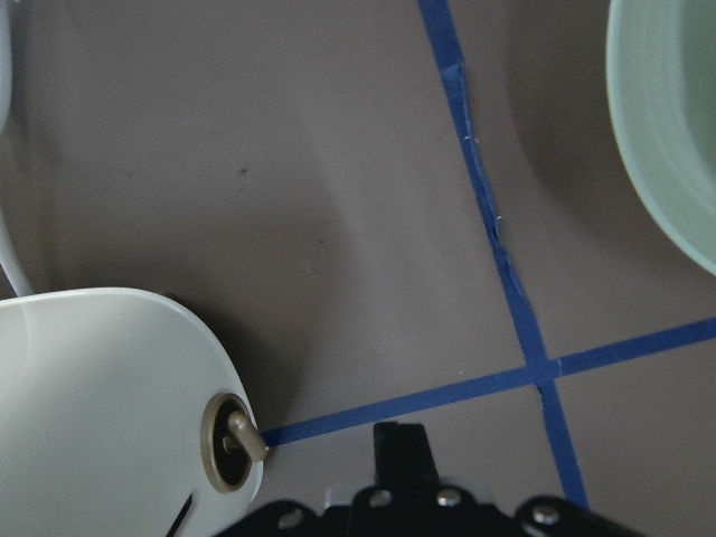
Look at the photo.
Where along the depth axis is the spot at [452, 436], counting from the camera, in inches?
9.9 in
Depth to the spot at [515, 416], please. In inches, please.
9.6 in
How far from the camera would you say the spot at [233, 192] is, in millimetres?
222 mm
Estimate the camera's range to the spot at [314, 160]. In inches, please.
8.4 in
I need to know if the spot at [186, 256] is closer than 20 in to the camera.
Yes
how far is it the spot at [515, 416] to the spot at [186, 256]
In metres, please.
0.169 m
